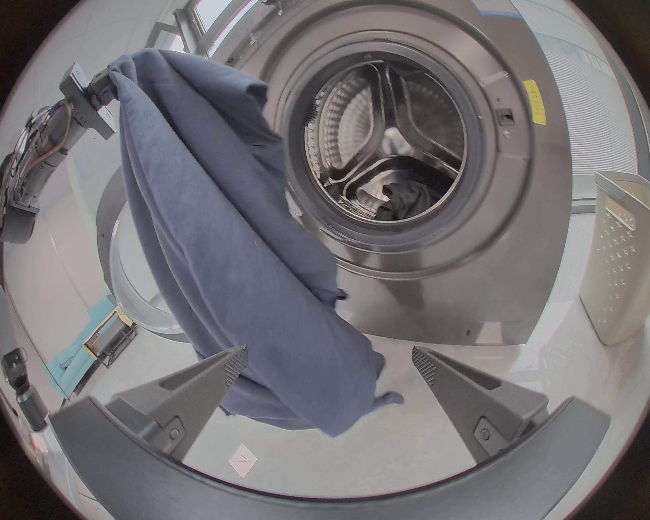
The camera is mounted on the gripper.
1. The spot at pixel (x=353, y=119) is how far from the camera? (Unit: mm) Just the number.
434
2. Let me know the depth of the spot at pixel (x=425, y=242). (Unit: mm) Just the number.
258
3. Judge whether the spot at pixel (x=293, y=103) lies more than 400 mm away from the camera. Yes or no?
No.
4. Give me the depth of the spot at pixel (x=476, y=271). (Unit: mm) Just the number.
233
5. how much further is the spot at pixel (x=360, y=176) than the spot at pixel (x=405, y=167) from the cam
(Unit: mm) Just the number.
91
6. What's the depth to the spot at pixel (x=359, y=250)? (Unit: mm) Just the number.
342
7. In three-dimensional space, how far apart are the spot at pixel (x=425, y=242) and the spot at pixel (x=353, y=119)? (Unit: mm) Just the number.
433
